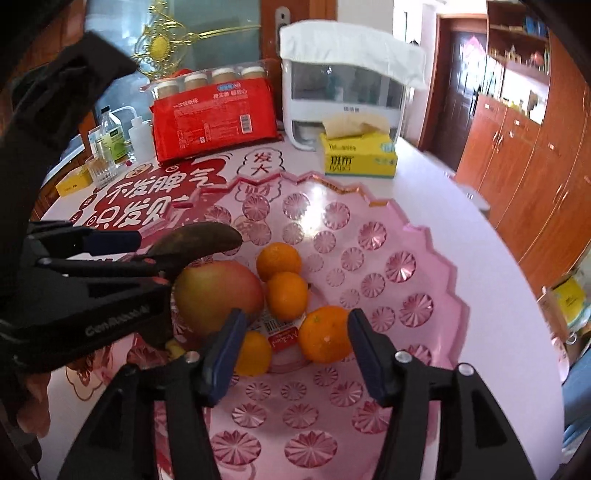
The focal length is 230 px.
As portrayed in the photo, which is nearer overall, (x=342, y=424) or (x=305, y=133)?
(x=342, y=424)

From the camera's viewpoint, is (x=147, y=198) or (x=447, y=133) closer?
(x=147, y=198)

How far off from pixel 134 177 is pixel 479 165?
7.050ft

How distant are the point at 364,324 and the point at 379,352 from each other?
0.020 meters

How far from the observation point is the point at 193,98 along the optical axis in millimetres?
360

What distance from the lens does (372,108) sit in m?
0.359

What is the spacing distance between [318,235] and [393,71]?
364 millimetres

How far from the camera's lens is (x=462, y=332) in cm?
11.0

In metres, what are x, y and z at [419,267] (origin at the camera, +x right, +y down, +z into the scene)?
(0.101, 0.011, 0.167)

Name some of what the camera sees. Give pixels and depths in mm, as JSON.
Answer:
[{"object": "banana", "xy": [200, 240], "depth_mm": 181}, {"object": "orange", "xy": [325, 334], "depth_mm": 145}, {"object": "apple", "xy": [218, 292], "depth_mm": 145}]

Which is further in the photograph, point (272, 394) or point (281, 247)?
point (281, 247)

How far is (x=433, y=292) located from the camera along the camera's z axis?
0.147m

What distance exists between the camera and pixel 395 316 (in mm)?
162

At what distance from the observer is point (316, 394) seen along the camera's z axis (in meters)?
0.136

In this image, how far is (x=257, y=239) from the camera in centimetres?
23.4

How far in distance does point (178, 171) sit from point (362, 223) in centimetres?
39.3

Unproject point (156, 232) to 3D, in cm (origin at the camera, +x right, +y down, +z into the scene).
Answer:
(-13.0, -2.0, 18.1)

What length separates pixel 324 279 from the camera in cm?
21.8
